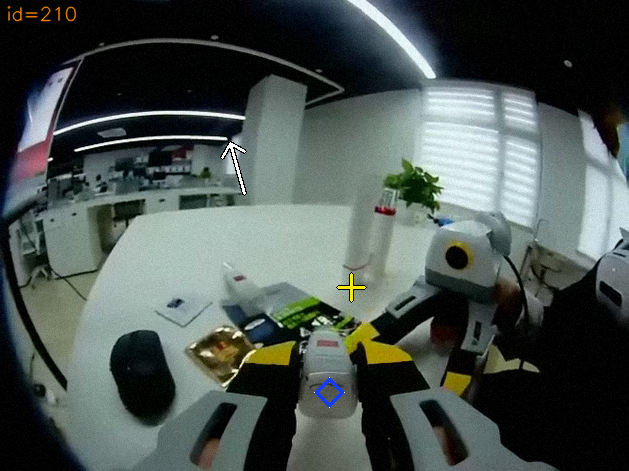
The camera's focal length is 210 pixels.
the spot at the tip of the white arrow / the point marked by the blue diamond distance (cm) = 606
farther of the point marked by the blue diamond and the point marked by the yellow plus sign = point marked by the yellow plus sign
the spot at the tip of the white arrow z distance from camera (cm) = 474
